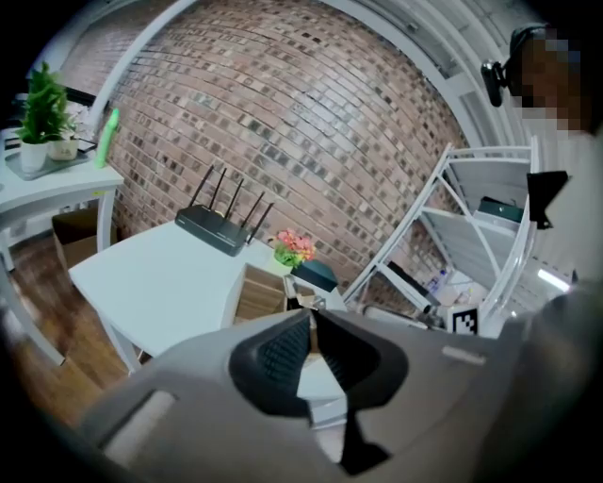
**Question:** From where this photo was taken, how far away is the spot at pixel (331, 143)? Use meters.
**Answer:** 0.587 meters

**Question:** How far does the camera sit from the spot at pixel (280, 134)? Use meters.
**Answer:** 0.548 meters

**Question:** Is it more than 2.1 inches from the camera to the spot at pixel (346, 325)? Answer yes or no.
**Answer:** yes

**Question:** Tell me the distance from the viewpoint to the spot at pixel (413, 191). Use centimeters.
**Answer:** 70.6 centimeters

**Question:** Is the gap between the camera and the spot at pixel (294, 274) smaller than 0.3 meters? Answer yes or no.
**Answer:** no

